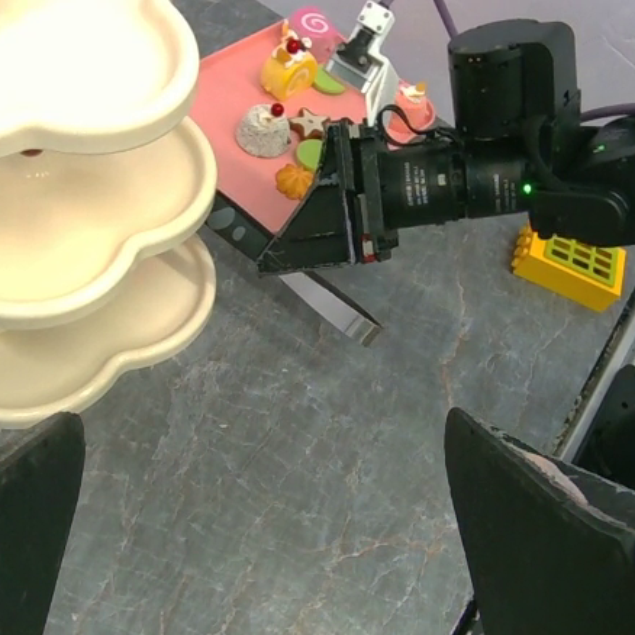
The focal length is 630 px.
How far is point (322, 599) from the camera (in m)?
0.440
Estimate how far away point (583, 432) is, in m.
0.550
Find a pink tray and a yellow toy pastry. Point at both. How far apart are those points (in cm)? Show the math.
Pink tray: at (226, 94), depth: about 67.2 cm
Yellow toy pastry: at (292, 68), depth: about 65.8 cm
Difference across the image: about 7.3 cm
Depth difference = 67.2 - 65.8 = 1.4 cm
Straight-line distance = sqrt(difference across the image^2 + depth difference^2) = sqrt(7.3^2 + 1.4^2) = 7.4 cm
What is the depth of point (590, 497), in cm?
9.1
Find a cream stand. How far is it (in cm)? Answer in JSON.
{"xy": [35, 264], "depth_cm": 38.1}
